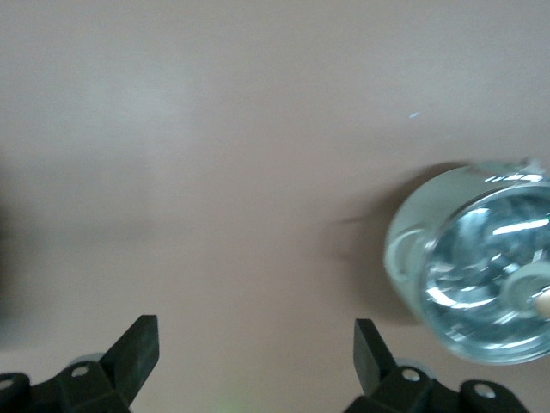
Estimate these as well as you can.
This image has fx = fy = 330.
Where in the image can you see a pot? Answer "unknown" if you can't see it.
x=404, y=259
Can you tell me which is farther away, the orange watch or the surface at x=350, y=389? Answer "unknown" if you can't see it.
unknown
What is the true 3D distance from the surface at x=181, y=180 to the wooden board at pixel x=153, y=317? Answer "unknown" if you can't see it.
unknown
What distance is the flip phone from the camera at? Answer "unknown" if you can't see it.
unknown
